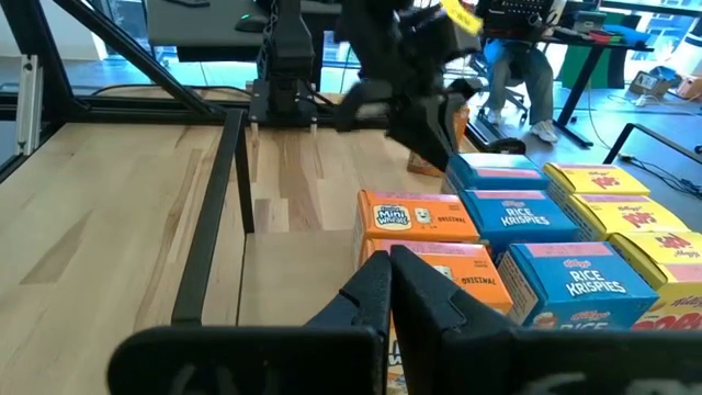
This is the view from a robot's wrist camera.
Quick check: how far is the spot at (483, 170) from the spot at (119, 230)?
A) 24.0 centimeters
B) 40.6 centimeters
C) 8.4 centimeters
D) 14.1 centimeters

B

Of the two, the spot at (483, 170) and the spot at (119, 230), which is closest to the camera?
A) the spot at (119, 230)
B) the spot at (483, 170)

B

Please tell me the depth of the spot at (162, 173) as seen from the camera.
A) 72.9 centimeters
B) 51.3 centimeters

B

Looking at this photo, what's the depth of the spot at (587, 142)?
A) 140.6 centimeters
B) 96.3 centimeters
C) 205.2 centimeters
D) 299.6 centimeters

D

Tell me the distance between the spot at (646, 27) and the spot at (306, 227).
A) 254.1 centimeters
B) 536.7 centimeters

B

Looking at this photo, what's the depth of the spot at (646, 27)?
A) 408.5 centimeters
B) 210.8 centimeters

A

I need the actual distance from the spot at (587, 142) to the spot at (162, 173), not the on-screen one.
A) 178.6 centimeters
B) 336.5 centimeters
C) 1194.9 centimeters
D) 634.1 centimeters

B

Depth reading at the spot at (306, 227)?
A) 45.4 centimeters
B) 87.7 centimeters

A

